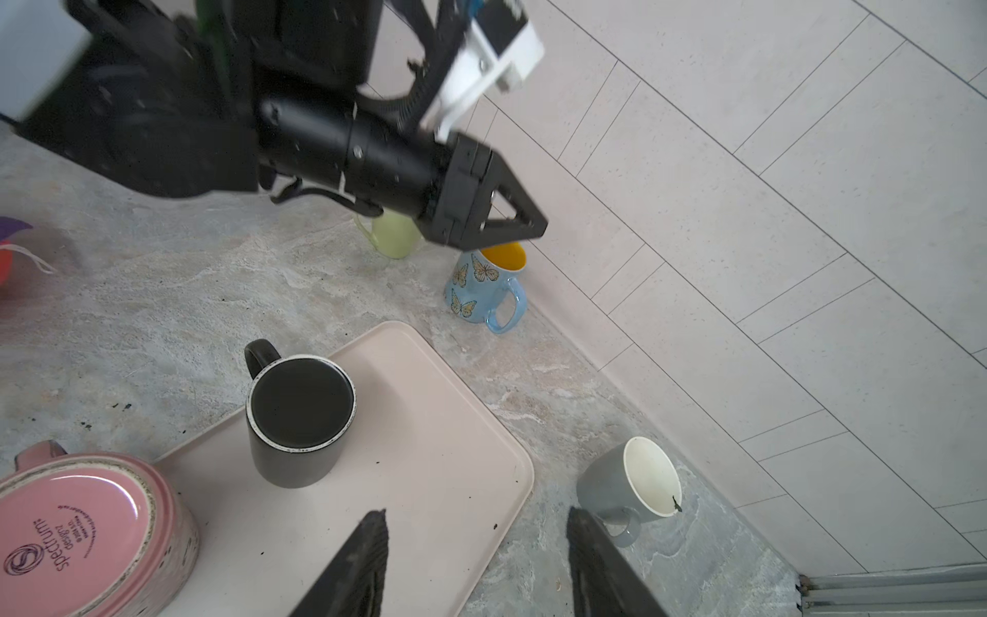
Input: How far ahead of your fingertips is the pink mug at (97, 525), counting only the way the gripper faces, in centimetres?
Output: 6.0
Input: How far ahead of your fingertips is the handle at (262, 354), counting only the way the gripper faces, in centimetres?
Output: 19.9
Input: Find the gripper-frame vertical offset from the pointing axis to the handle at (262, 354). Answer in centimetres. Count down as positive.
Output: 6.2
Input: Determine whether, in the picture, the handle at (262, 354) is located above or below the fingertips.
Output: above
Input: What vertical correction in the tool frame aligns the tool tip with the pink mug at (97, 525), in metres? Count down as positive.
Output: 0.077
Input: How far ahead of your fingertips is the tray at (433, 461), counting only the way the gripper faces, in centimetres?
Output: 22.9
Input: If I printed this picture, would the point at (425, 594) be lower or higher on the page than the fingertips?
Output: lower
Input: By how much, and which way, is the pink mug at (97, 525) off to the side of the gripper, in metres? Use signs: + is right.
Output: -0.197
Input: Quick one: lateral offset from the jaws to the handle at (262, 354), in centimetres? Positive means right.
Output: -18.0
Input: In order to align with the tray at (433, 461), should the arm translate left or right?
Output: left
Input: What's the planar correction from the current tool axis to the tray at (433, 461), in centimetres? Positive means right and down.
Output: [-4.4, 21.1]
